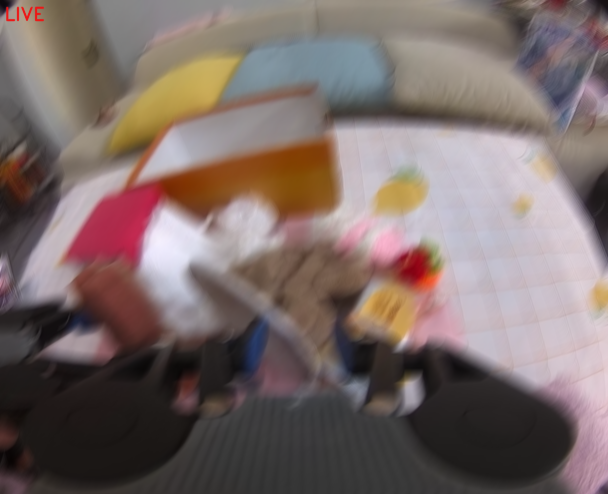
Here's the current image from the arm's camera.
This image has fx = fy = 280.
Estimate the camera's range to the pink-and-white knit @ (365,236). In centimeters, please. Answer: 28.4cm
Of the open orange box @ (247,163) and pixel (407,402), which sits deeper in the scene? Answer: the open orange box @ (247,163)
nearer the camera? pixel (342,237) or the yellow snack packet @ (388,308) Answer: the yellow snack packet @ (388,308)
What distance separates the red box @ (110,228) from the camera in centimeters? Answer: 27.5cm
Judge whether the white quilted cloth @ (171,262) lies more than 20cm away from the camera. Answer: yes
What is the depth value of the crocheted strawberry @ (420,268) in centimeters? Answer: 26.1cm
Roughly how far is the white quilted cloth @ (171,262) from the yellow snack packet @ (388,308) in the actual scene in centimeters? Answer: 22.2cm
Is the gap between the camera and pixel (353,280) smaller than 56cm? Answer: yes
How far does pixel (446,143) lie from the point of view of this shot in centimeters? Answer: 44.3cm
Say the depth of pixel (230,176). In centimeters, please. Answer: 32.9cm
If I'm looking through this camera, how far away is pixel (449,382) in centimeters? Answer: 6.3cm
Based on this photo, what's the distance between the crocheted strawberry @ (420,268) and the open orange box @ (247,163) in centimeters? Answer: 22.3cm
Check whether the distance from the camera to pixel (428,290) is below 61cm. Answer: yes
